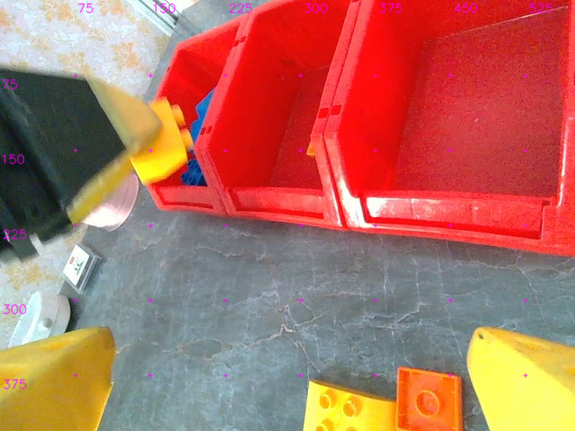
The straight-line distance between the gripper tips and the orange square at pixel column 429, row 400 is 14 centimetres.
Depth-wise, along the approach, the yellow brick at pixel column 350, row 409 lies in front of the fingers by 6 centimetres.
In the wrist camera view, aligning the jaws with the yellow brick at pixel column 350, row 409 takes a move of 3 centimetres to the right and 11 centimetres down.
